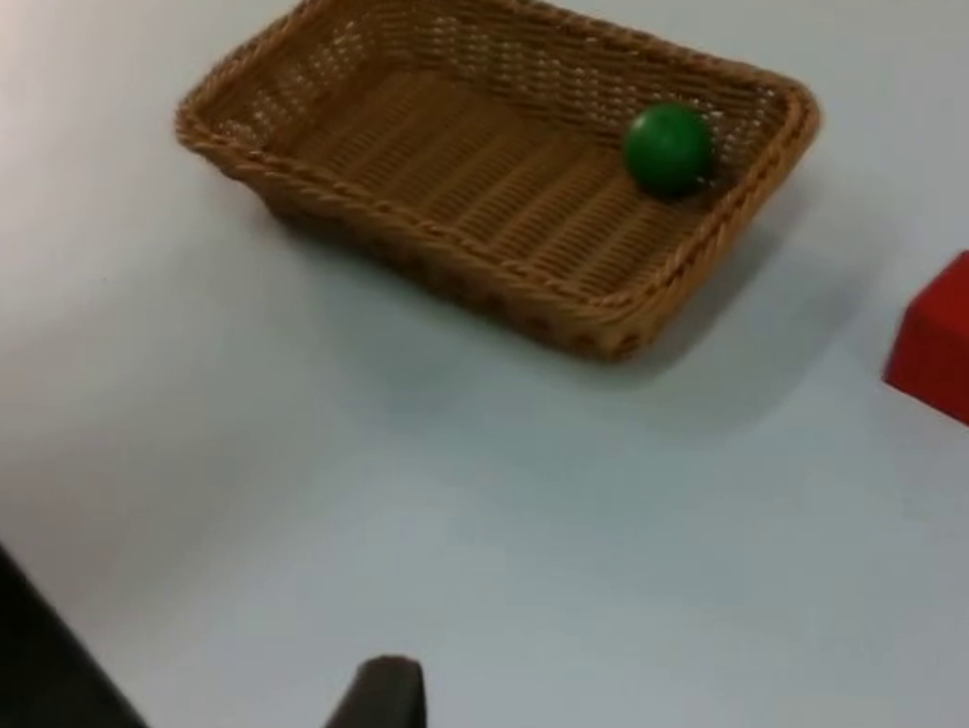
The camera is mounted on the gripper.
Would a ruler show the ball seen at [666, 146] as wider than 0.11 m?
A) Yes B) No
B
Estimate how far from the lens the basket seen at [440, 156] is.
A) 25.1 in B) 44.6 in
A
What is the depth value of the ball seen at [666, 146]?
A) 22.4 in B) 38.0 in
A
